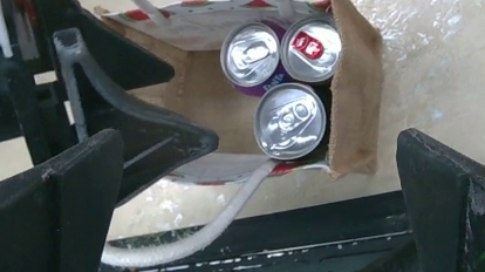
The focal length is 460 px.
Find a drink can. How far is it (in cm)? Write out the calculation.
Location: (311, 43)
Edge pixels: (306, 18), (316, 83)
Span in pixels = √((316 − 306)² + (83 − 18)²) = 66 px
Actual span ≈ 5.0 cm
Depth = focal length × actual span / span in pixels = 460 × 5.0 / 66 = 34.8 cm
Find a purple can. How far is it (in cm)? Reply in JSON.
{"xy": [251, 63], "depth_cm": 37.7}
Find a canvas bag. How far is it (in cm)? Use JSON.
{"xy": [183, 32], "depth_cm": 44.6}
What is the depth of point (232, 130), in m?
0.500
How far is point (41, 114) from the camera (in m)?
0.218
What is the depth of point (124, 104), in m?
0.221
